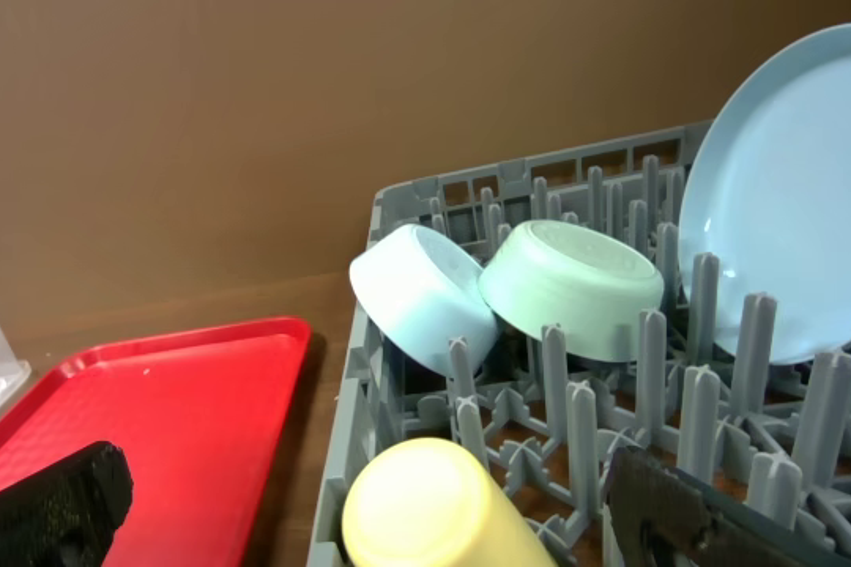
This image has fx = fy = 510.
Input: from the fingertips, is the red serving tray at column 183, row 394 under 60 centimeters away
True or false?
Output: true
Input: From the fingertips, how far forward (along the gripper axis) is the yellow cup in cm?
Output: 5.2 centimeters ahead.
Input: How far to the side of the end effector does the yellow cup lie in cm?
Output: Roughly 2.2 centimeters right.
Input: vertical distance from gripper axis to the yellow cup (end-effector frame) in cm?
Output: Shift 7.2 centimeters down to line up.
